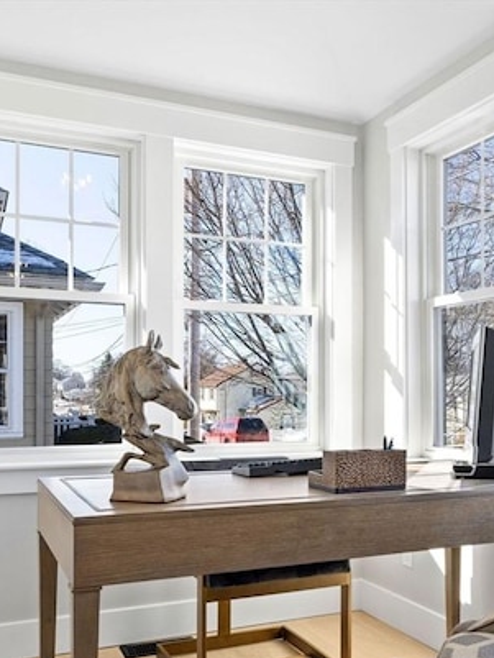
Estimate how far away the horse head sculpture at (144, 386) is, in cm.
165.2
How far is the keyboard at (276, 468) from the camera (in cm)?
218.4
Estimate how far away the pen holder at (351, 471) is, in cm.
187.0
